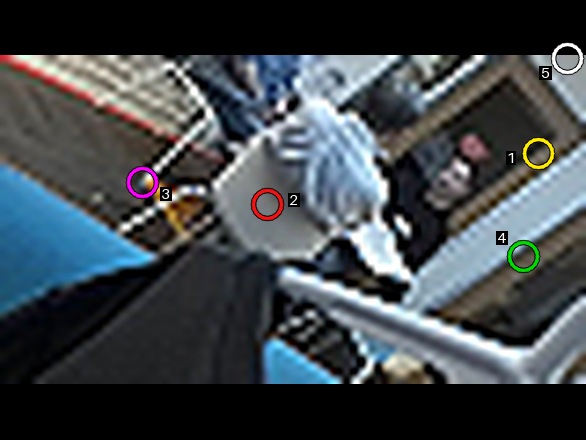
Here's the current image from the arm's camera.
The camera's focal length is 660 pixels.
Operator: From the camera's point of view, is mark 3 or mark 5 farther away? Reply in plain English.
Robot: Seen from the camera, of mark 5 and mark 3 the further one is mark 5.
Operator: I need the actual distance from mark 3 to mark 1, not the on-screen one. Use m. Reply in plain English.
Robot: The straight-line distance between mark 3 and mark 1 is 2.47 m.
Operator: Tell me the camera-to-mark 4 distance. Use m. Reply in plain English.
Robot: The camera is separated from mark 4 by 4.14 m.
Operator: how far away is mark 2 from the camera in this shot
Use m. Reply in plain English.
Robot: The camera is separated from mark 2 by 2.33 m.
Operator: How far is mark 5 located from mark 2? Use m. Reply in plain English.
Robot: The distance from mark 5 to mark 2 is 2.93 m.
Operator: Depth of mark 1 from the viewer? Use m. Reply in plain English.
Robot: Looking through the camera, mark 1 is about 4.18 m away.
